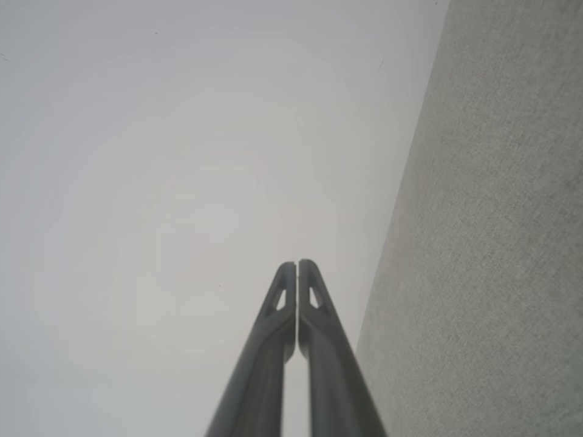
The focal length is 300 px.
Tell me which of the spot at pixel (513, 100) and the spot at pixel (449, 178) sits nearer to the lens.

The spot at pixel (513, 100).

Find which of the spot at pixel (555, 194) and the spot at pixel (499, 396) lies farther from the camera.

The spot at pixel (499, 396).

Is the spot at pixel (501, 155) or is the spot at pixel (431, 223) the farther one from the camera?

The spot at pixel (431, 223).

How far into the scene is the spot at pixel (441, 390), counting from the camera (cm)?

26.1 centimeters.

